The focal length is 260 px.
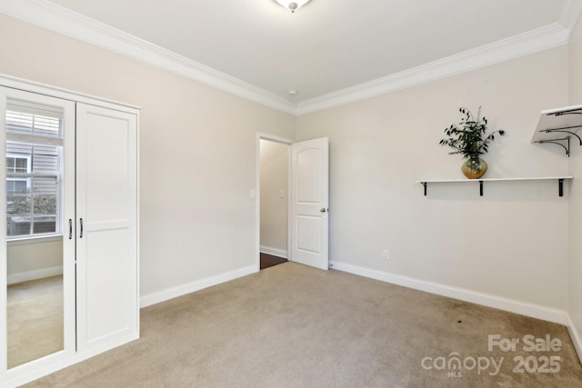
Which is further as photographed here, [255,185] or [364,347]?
[255,185]

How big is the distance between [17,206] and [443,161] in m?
3.81

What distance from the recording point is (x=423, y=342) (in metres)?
2.12

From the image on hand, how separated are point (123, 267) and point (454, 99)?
3.69 meters

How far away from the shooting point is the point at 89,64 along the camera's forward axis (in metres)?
2.40

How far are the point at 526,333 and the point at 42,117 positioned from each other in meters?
4.07

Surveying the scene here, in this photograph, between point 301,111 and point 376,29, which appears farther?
point 301,111

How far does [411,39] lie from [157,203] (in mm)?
3102

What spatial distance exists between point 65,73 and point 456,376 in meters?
3.81

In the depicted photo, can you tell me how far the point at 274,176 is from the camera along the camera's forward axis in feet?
16.4

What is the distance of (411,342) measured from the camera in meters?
2.12

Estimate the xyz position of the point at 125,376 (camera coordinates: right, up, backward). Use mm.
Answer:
(-1074, -1189, -1722)

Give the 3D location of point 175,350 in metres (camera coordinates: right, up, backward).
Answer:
(-0.88, -1.19, -2.01)

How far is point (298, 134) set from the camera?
459 cm

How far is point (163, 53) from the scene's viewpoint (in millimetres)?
2820

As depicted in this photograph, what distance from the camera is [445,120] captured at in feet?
10.0

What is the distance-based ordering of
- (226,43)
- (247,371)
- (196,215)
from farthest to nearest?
(196,215)
(226,43)
(247,371)

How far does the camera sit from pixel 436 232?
10.3 ft

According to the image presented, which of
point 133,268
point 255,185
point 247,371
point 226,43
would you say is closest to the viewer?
point 247,371

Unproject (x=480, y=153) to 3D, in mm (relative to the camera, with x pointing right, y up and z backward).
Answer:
(1988, 429, -2775)

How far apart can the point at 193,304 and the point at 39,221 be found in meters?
1.57

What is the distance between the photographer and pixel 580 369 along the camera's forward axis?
180cm

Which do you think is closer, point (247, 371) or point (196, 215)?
point (247, 371)
